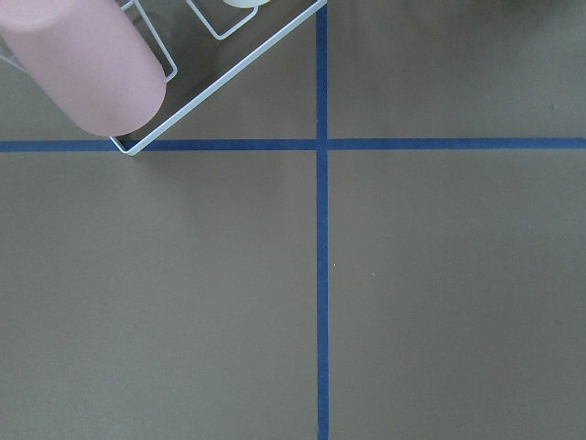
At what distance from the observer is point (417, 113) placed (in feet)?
1.259

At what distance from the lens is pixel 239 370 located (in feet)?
1.272

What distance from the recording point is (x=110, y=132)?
0.317 m

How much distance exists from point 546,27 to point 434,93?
11.6 cm

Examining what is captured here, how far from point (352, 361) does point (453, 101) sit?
25.1 centimetres

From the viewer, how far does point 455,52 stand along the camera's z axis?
1.255 feet

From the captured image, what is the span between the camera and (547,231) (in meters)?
0.381

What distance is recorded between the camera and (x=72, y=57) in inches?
9.90

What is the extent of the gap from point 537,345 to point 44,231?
460 millimetres

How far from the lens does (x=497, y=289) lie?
0.382 m

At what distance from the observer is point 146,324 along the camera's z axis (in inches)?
15.33

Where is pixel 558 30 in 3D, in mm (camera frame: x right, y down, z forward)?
(239, -172, 380)

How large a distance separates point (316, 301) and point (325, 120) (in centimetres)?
16.4

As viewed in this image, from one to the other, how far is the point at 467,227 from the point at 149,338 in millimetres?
305

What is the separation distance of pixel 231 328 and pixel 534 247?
0.927ft

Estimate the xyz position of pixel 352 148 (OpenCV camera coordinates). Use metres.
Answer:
(0.054, -0.067, 0.385)

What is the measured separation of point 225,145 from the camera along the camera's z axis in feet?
1.272

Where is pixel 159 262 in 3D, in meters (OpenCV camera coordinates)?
(-0.122, 0.037, 0.389)
